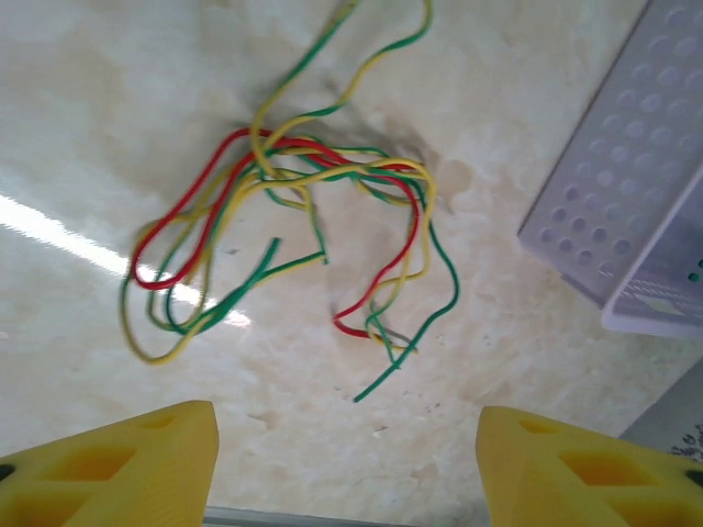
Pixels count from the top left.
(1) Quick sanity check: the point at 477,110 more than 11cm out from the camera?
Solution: Yep
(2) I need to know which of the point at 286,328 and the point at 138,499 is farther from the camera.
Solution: point at 286,328
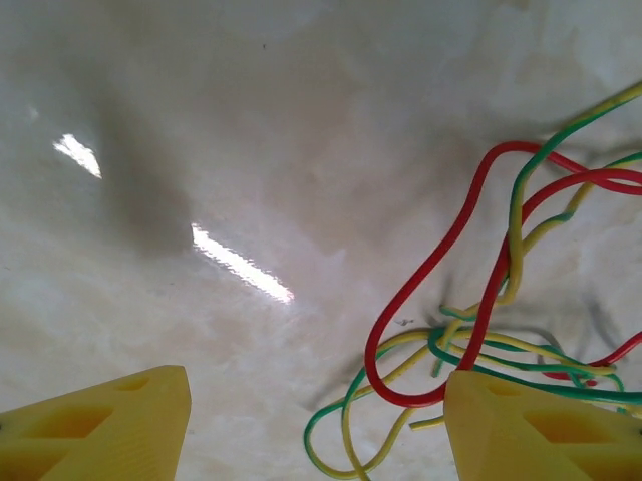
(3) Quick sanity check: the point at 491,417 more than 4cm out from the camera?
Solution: Yep
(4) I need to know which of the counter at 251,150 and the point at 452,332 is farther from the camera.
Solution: point at 452,332
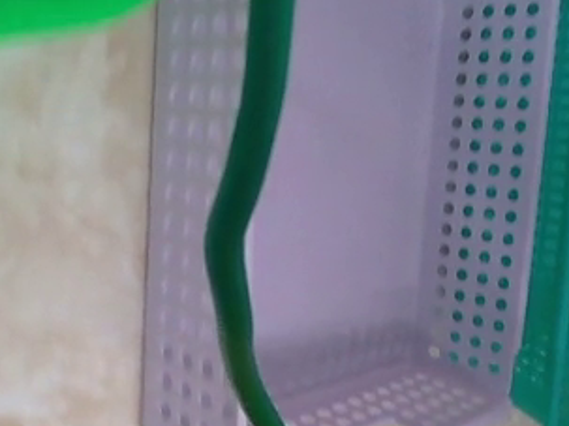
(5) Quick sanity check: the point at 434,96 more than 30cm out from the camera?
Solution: Yep
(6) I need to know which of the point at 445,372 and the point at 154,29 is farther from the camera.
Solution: point at 445,372
